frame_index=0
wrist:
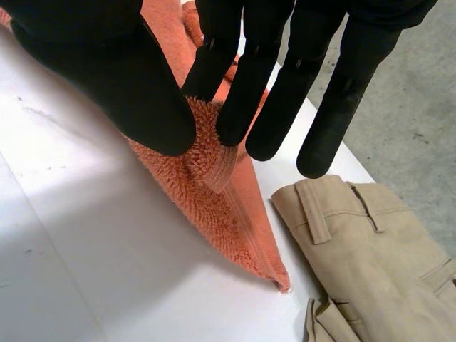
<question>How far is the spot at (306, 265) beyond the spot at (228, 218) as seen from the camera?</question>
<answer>Roughly 6.7cm.</answer>
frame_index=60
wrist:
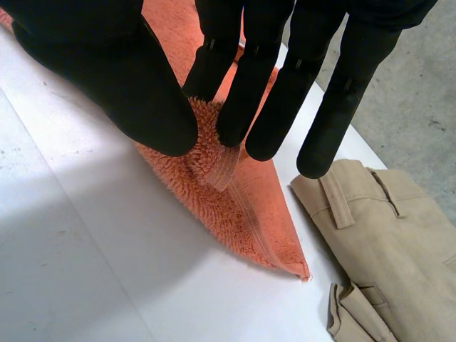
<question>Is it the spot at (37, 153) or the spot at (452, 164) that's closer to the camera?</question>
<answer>The spot at (37, 153).</answer>
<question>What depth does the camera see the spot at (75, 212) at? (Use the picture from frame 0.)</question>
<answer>Roughly 14.9cm.</answer>
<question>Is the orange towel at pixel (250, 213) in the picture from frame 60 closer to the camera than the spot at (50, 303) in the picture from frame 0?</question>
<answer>No.</answer>
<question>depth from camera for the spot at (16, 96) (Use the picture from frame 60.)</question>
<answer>Roughly 15.1cm.</answer>
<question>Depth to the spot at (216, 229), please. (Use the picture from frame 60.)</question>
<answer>Roughly 17.4cm.</answer>
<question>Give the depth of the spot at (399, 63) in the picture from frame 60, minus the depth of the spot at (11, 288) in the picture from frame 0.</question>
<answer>37.2cm.</answer>
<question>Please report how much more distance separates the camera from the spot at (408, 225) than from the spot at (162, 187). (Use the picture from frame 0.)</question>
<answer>Roughly 11.1cm.</answer>
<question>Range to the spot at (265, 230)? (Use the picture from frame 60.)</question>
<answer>Roughly 18.5cm.</answer>
